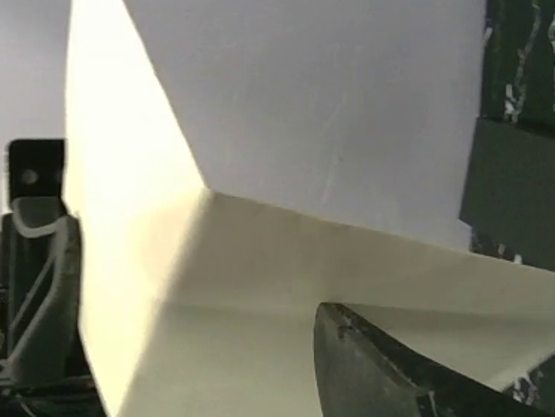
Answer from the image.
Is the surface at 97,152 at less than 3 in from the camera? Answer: no
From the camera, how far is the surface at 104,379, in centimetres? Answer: Looks like 20.0 cm.
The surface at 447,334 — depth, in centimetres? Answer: 15.6 cm, roughly.
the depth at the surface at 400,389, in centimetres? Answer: Roughly 9.4 cm from the viewpoint.
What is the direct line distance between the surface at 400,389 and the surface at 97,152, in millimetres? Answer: Roughly 129 mm.
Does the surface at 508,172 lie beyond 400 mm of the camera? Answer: yes
